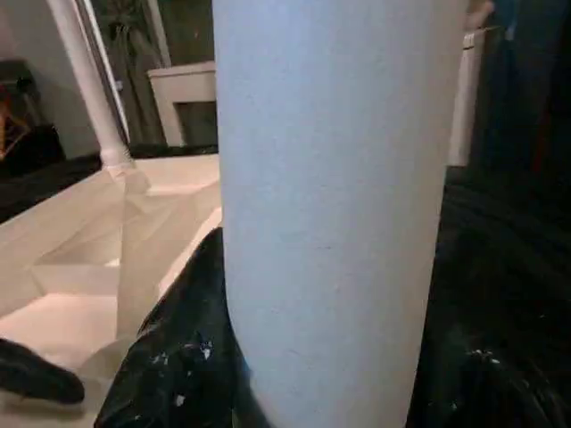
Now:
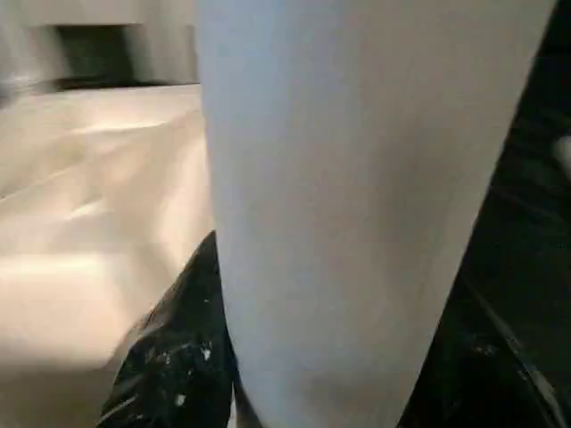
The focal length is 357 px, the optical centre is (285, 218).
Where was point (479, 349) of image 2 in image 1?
on the gripper
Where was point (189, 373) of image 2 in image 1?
on the gripper
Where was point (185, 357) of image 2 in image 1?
on the gripper
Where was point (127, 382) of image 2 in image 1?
on the gripper
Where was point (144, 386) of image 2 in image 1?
on the gripper
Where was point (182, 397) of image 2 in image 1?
on the gripper
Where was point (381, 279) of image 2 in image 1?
out of view
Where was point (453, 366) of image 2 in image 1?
on the gripper
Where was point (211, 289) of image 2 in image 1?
on the gripper
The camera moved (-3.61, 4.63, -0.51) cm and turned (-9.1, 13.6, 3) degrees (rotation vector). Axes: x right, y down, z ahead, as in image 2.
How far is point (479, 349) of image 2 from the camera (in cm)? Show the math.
Same point in image 1: it moves with the camera, so can't triangulate
Estimated depth: about 5.9 cm
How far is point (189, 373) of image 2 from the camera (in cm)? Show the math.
Same point in image 1: it moves with the camera, so can't triangulate
Estimated depth: about 5.8 cm
